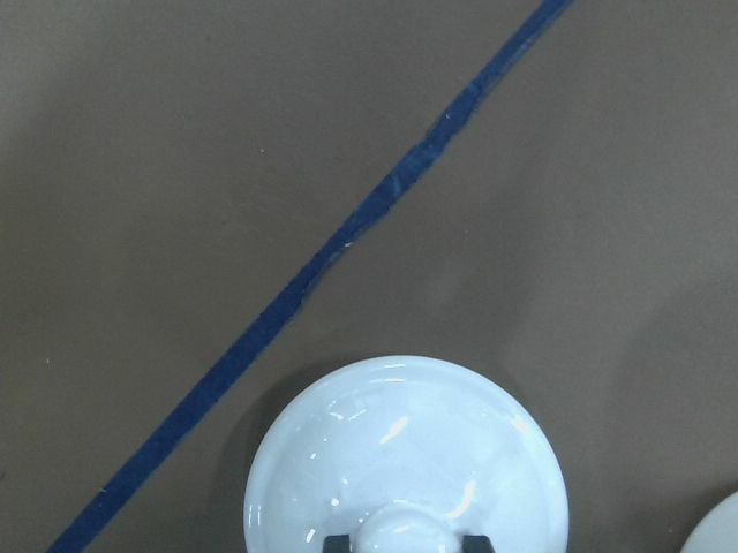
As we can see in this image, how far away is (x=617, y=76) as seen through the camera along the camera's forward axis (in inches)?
7.37

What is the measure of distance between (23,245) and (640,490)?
235 mm

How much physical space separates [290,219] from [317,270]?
2.0cm

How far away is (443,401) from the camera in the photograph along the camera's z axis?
0.579 ft

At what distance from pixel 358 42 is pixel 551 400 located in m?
0.143

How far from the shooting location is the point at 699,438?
18.6 centimetres

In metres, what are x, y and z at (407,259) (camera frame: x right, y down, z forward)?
(0.013, -0.007, 0.188)

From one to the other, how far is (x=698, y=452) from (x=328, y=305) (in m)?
0.139

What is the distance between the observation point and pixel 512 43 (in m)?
0.188

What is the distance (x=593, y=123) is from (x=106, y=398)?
0.197 m

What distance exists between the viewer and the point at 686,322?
18.6cm

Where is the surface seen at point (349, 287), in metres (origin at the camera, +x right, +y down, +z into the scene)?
(-0.007, 0.003, 0.189)

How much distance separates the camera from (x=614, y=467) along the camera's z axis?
0.613 feet

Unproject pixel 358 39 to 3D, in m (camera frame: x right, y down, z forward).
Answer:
(-0.004, -0.085, 0.189)

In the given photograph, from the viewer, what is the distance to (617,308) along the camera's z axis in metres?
0.187

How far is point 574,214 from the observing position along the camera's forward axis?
18.7 centimetres

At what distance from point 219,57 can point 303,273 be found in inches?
3.25

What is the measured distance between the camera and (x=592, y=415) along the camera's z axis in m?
0.187
